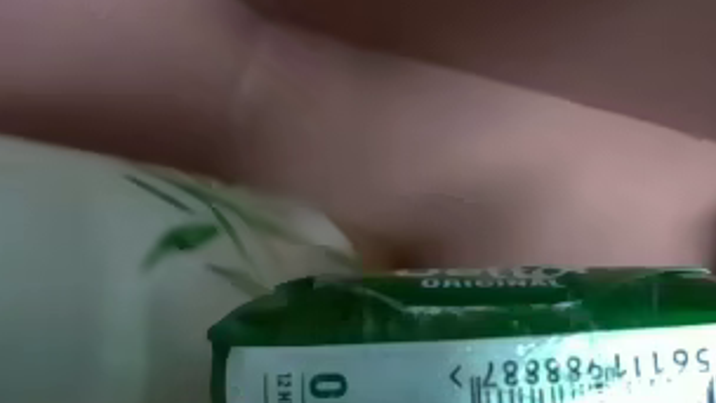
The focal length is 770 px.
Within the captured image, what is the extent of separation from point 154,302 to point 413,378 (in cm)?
3.9

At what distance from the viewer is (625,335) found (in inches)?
2.50

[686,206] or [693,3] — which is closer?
[693,3]

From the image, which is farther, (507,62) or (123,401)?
(507,62)

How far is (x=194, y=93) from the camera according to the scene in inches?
7.45

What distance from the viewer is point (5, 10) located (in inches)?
5.71

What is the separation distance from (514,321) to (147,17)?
12.7cm

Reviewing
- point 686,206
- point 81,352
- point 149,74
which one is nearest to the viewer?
point 81,352

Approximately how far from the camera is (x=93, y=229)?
0.089 meters

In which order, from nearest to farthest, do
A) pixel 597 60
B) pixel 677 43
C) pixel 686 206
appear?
1. pixel 677 43
2. pixel 597 60
3. pixel 686 206

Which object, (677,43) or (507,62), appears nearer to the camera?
(677,43)

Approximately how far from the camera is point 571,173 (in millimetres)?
165

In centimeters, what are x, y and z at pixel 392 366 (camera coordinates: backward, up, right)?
(-6.6, -1.4, 0.3)

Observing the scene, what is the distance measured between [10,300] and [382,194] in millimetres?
112

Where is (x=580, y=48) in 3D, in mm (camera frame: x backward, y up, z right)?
(-125, 26, 37)

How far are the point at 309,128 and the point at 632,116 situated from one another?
0.079 meters

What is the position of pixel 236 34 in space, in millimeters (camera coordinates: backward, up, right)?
(-193, 40, -28)

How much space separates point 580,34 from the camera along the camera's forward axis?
11.8cm

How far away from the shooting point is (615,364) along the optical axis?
0.208 ft

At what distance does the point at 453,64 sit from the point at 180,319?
101 millimetres

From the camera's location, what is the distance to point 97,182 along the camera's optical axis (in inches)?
3.74

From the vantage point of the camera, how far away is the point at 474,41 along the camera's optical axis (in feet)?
0.483

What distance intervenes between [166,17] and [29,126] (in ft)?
0.120
